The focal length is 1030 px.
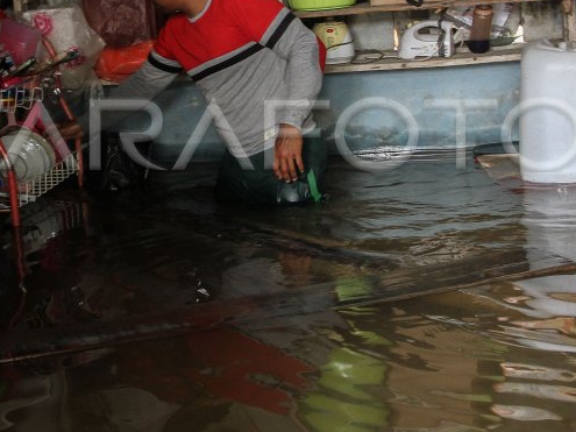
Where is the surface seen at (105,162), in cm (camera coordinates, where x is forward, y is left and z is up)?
(581, 104, 30)

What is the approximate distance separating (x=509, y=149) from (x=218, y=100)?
1.91 metres

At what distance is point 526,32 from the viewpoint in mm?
6462

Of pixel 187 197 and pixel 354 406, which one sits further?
pixel 187 197

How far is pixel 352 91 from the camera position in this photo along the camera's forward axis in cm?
636

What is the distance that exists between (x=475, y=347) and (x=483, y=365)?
5.5 inches

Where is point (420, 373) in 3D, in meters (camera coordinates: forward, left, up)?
(2.94, -0.36, -0.43)

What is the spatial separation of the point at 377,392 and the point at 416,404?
127 mm

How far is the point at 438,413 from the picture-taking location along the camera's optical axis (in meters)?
2.67

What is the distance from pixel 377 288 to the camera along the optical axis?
3.66 meters

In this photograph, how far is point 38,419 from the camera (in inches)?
108

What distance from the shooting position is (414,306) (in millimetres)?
3490

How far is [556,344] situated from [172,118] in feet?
12.7

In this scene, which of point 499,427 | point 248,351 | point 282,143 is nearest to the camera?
point 499,427

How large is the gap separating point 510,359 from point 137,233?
2.23 meters

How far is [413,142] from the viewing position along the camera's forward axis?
255 inches

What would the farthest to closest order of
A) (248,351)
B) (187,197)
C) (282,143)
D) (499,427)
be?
(187,197)
(282,143)
(248,351)
(499,427)

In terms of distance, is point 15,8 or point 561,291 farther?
point 15,8

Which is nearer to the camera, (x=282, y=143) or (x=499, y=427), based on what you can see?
(x=499, y=427)

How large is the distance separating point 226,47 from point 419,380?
2.49m

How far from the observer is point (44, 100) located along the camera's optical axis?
5.48 m

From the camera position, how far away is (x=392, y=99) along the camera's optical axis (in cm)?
640

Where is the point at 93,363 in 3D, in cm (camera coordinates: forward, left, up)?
(312, 59, -45)
